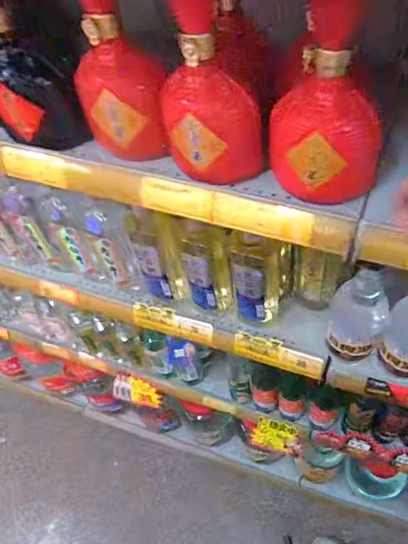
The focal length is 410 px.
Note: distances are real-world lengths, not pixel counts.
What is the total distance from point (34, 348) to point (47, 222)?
67.1 cm

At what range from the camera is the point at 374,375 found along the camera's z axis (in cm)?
62.6

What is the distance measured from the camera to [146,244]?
0.687m

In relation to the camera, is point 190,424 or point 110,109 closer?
point 110,109

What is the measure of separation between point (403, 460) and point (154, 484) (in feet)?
3.226

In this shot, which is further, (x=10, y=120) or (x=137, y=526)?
(x=137, y=526)

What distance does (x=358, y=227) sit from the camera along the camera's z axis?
1.348 feet

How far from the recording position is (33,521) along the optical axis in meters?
1.529

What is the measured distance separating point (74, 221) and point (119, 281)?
13.6cm

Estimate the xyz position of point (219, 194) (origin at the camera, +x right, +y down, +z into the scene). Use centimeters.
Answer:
(2.1, -8.4, 47.0)

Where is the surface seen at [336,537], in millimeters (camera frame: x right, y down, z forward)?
(431, 869, 1180)

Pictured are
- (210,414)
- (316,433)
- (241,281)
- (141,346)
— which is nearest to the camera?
(241,281)

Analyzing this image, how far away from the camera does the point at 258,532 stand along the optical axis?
1.323 meters

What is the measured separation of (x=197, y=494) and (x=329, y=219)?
1.369 metres

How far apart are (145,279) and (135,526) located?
3.847 feet

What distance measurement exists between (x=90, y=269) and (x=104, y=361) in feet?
1.352

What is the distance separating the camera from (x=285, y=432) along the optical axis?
3.145 ft

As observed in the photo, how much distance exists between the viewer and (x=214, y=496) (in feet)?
4.698

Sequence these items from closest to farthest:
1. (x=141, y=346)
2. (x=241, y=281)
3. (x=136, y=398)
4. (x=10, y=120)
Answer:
1. (x=10, y=120)
2. (x=241, y=281)
3. (x=141, y=346)
4. (x=136, y=398)

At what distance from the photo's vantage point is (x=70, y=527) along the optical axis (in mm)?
1486

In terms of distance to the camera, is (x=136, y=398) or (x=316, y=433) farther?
(x=136, y=398)

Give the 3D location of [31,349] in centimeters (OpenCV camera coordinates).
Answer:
(-52.0, 24.7, 133.5)

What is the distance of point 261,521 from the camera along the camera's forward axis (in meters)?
1.328
